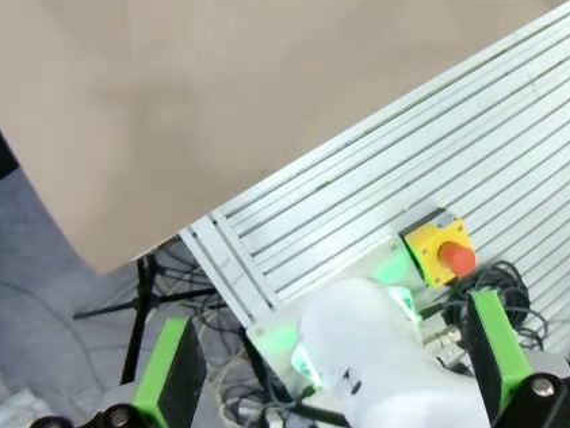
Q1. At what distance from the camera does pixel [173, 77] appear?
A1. 421 millimeters

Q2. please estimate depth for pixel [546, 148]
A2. 670 millimeters

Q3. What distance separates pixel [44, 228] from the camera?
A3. 1303 millimeters

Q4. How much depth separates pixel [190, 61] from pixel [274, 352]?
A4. 226 millimeters

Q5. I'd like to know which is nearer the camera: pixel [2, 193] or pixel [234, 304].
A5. pixel [234, 304]

